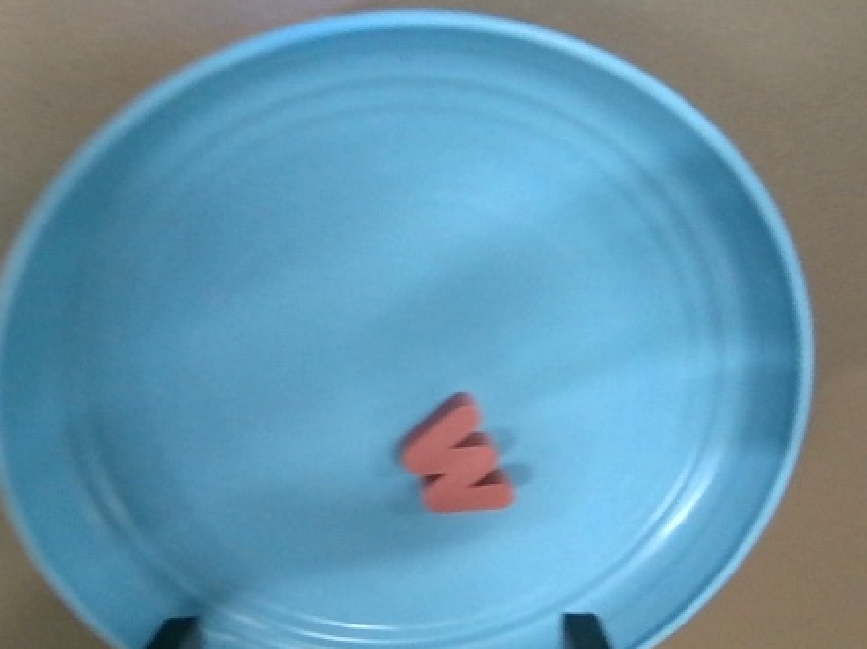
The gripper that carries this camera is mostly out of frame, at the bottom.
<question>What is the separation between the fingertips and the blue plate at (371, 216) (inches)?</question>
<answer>3.8 inches.</answer>
